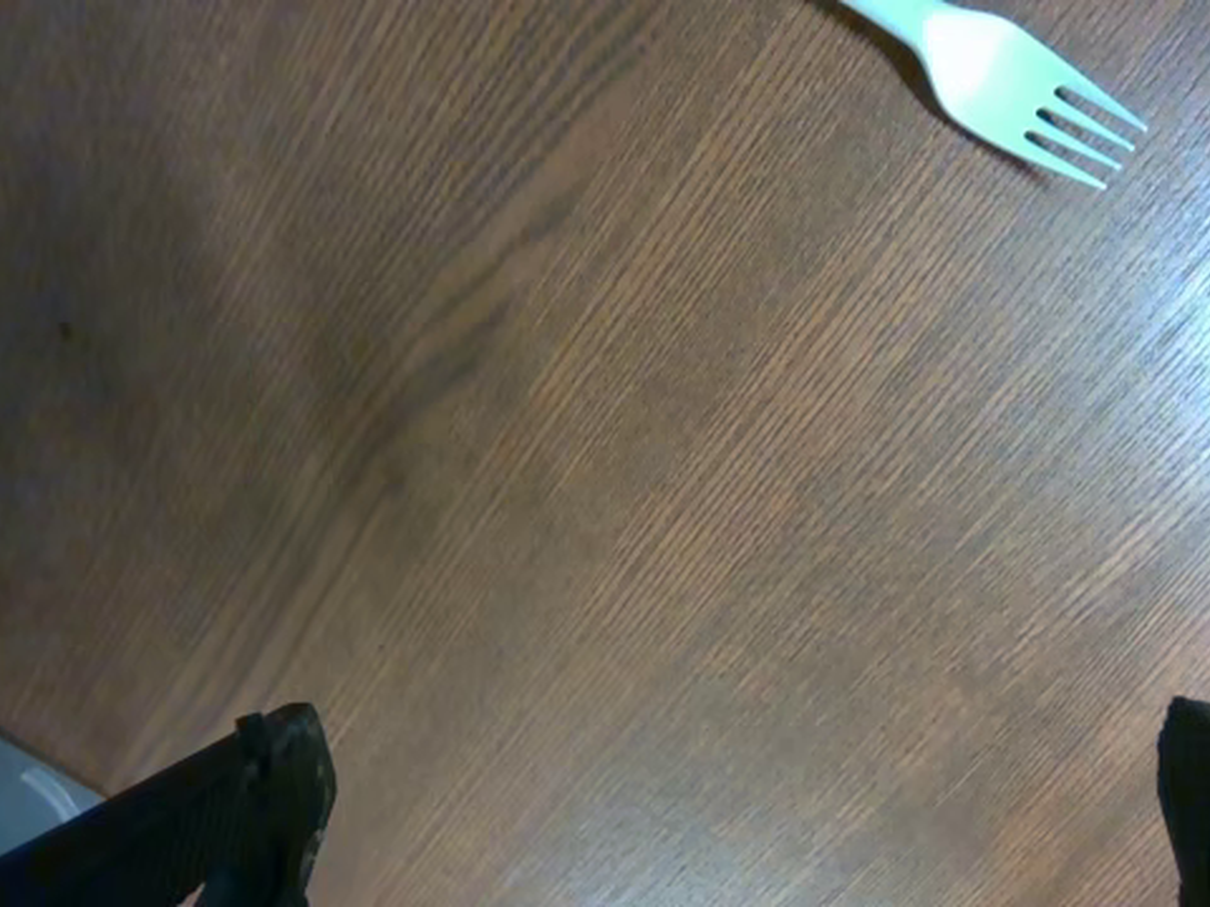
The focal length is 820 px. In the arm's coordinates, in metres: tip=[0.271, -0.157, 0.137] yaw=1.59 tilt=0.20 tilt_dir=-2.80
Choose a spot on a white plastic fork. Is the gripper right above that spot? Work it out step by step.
White plastic fork: pixel (1002, 79)
Where the gripper would land: (758, 451)
Error right in the picture ≈ 0.060 m
Error up in the picture ≈ 0.099 m
Picture right, in the arm's axes = (cos(yaw), sin(yaw)) = (cos(1.59), sin(1.59)) = (-0.019, 1.000)
Picture up, in the arm's axes = (-sin(yaw), cos(yaw)) = (-1.000, -0.019)
Move = error right × picture right + error up × picture up = 0.060 × (-0.019, 1.000) + 0.099 × (-1.000, -0.019) = (-0.100, 0.058) m
Goal = tip + move = (0.271, -0.157) + (-0.100, 0.058) = (0.171, -0.099) m
Distance to move = √((-0.100)² + 0.058²) = 0.116 m
Lined up (within 0.02 m)? 0.116 ≥ 0.02, so no
